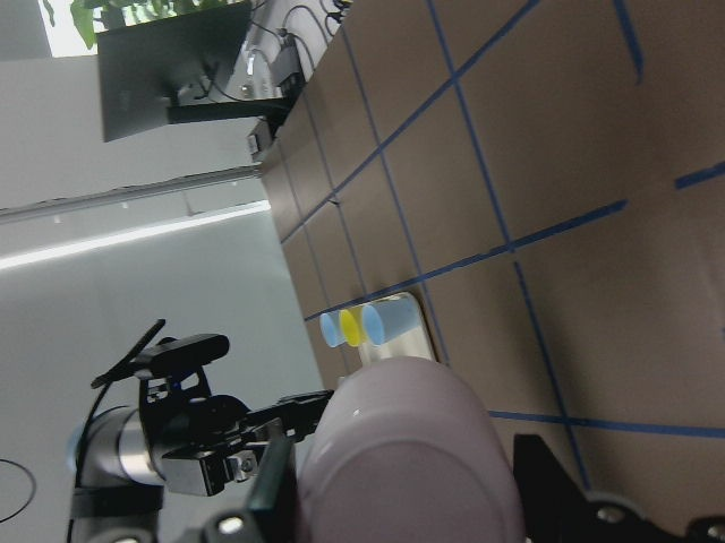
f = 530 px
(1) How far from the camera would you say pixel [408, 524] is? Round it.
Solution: 0.13 meters
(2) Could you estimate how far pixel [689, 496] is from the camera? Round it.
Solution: 0.55 meters
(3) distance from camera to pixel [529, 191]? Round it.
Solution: 0.64 meters
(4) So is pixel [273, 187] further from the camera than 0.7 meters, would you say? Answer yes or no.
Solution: Yes
